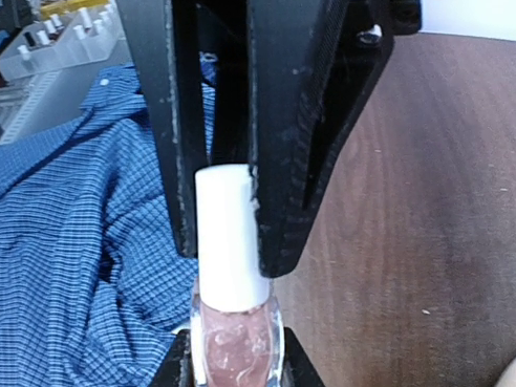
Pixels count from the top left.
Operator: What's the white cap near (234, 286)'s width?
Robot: about 1.2 cm
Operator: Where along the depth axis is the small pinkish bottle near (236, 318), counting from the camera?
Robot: about 6.9 cm
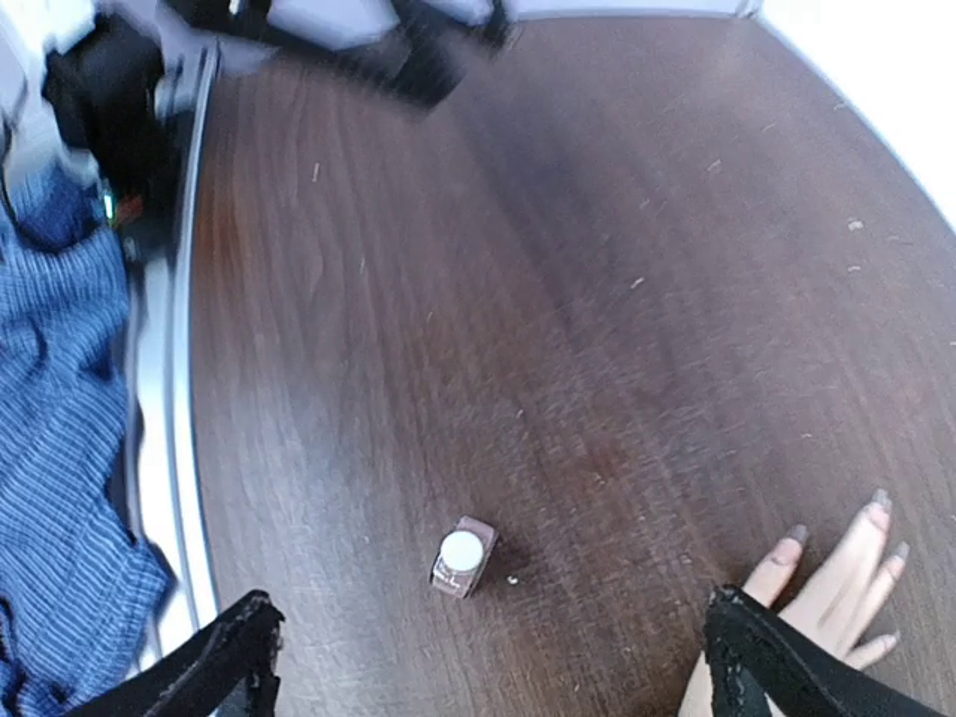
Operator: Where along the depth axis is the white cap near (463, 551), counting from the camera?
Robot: about 18.0 cm
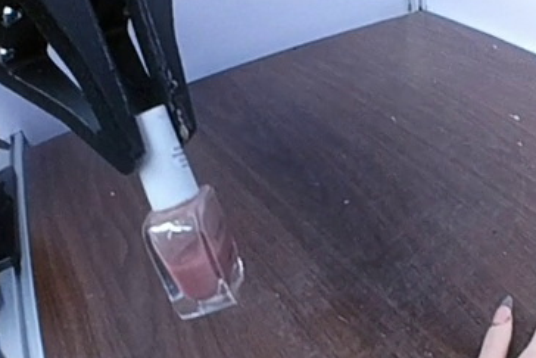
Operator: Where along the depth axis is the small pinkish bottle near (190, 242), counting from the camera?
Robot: about 14.5 cm
